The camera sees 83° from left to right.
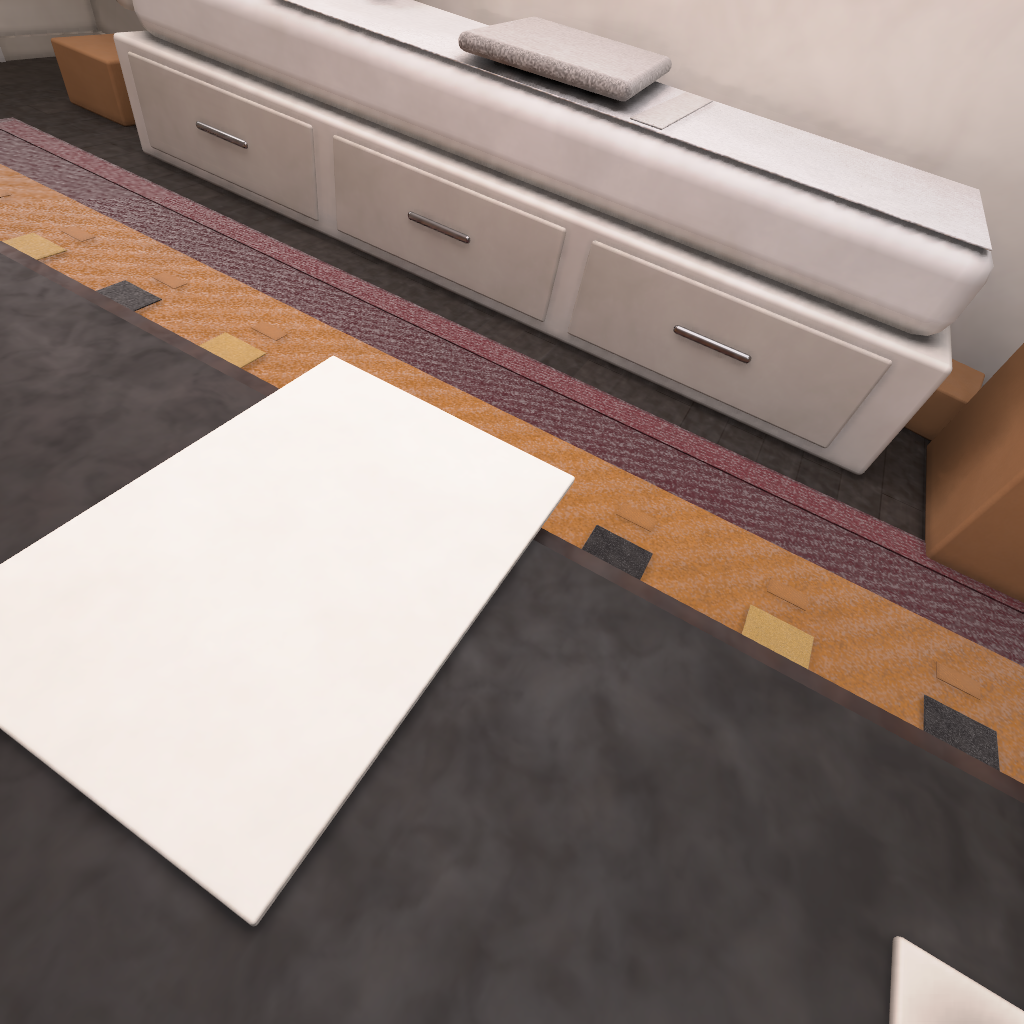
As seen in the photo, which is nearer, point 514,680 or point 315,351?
point 514,680

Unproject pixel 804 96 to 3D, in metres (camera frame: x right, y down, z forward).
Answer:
(1.009, -1.433, 2.007)

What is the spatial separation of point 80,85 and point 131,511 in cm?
342.7

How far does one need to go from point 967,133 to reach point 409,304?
1.901m

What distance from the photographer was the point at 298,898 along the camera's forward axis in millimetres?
268

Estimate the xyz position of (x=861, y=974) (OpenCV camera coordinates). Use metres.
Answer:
(0.172, 0.228, 0.287)

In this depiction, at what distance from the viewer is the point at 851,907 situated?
306 millimetres

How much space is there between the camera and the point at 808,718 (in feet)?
1.236

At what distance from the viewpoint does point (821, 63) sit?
1.936m

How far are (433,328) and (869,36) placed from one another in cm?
166.3

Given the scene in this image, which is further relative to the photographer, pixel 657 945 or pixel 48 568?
pixel 48 568

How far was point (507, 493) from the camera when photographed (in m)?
0.452

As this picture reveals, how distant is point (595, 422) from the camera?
1.808m

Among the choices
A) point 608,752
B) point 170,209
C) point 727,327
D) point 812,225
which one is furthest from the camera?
point 170,209

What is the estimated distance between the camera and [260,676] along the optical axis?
324 mm

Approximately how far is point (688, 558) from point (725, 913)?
4.100 feet

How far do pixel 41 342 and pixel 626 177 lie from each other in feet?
5.425

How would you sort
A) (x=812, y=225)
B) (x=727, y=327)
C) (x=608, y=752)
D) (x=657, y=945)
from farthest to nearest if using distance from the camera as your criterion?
(x=727, y=327), (x=812, y=225), (x=608, y=752), (x=657, y=945)

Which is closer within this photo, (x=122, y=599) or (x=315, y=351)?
(x=122, y=599)

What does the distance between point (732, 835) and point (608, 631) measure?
0.134 metres

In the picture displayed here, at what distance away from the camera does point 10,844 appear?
0.860 ft

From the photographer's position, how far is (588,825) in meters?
0.310

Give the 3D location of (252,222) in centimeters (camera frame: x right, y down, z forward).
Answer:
(-102.0, -113.8, 228.7)
